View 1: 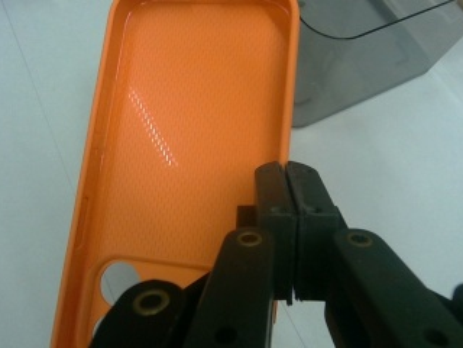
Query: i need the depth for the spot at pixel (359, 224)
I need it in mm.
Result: 223mm
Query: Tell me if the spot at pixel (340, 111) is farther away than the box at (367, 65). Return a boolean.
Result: true
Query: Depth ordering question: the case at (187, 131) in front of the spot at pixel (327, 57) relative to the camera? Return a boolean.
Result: true
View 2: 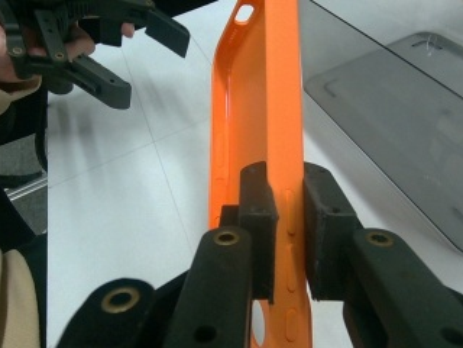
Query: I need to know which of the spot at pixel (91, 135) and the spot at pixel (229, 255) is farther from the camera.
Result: the spot at pixel (91, 135)
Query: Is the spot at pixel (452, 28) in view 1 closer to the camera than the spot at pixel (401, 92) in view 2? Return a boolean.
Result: false
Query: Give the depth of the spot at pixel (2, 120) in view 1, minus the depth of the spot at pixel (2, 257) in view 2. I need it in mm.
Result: -139mm
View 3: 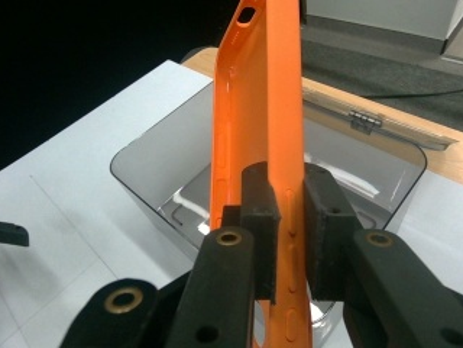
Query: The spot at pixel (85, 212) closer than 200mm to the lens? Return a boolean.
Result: false
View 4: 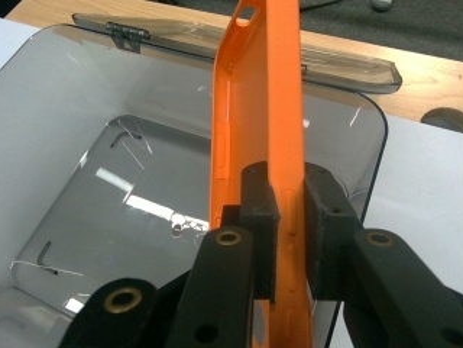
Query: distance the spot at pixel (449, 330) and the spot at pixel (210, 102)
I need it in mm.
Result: 270mm
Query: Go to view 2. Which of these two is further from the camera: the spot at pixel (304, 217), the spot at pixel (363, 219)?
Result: the spot at pixel (363, 219)
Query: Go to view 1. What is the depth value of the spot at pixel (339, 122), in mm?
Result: 250mm
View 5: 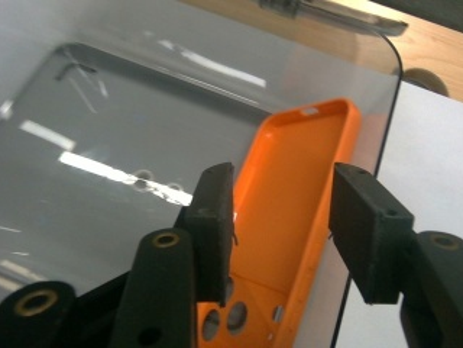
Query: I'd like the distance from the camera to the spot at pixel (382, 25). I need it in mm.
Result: 150mm
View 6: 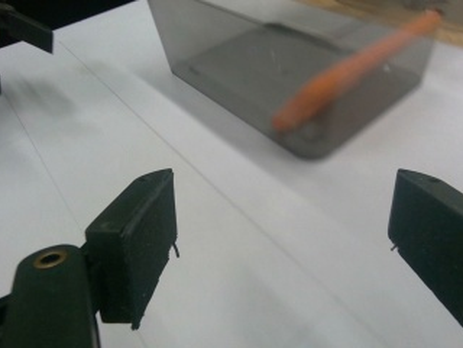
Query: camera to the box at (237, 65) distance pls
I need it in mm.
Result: 240mm
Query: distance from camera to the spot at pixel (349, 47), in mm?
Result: 178mm
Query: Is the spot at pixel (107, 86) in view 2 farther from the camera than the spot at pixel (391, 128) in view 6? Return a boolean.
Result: false
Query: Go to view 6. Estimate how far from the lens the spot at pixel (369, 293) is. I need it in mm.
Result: 169mm
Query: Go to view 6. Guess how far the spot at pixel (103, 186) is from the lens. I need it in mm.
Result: 260mm
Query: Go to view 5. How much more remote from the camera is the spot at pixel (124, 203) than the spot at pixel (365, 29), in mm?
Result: 64mm
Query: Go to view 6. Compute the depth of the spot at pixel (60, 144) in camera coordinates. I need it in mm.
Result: 305mm
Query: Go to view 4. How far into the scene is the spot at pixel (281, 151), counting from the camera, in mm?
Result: 92mm
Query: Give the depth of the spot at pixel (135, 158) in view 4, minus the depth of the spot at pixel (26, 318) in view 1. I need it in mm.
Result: 82mm
